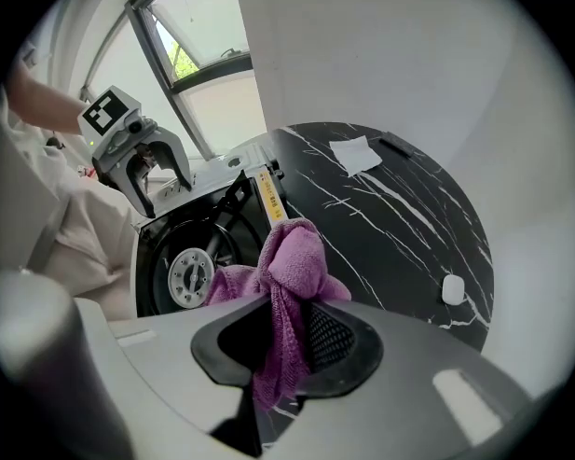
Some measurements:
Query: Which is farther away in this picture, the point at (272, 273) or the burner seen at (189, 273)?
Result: burner seen at (189, 273)
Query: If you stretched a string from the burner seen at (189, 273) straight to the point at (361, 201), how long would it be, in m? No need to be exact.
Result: 0.29
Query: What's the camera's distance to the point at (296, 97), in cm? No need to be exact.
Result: 46
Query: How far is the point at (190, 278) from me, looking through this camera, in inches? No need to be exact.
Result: 6
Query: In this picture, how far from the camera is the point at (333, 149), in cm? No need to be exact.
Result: 30
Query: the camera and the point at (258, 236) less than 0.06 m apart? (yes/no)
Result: no
